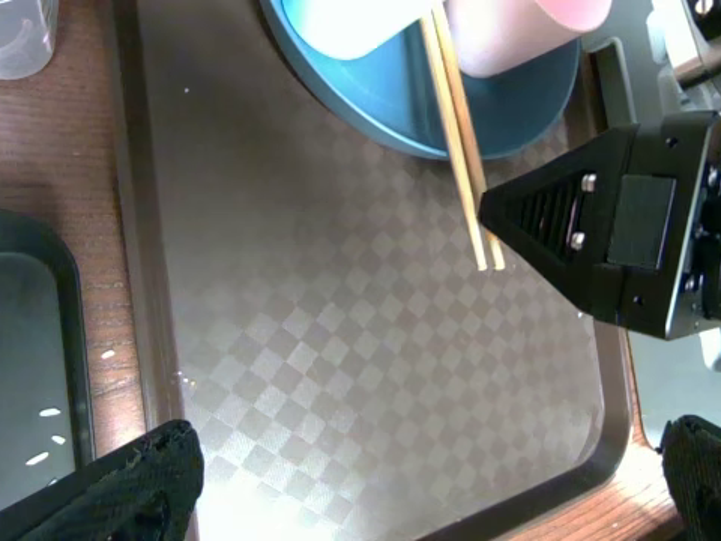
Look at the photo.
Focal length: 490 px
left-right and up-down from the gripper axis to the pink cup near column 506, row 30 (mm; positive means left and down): -41, -73
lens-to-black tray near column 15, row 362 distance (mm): 186
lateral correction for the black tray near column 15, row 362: left
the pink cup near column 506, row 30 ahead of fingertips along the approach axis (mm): 216
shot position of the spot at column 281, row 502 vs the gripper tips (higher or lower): lower
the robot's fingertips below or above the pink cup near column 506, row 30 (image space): below
